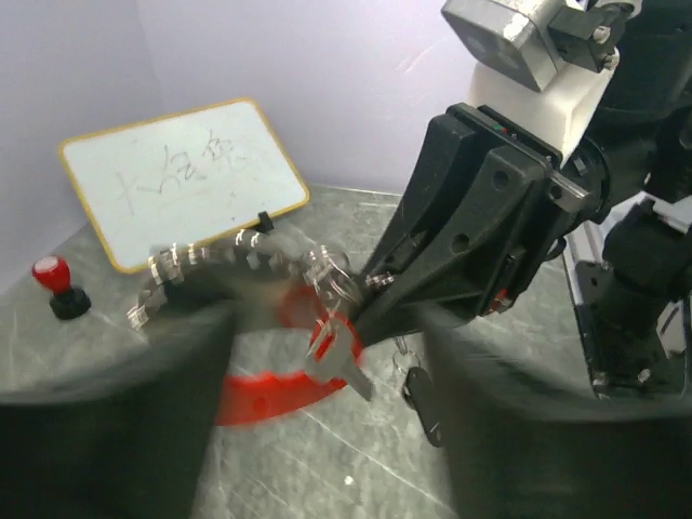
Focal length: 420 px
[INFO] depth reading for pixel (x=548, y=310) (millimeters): 515
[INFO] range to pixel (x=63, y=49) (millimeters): 587
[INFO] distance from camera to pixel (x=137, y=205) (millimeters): 573
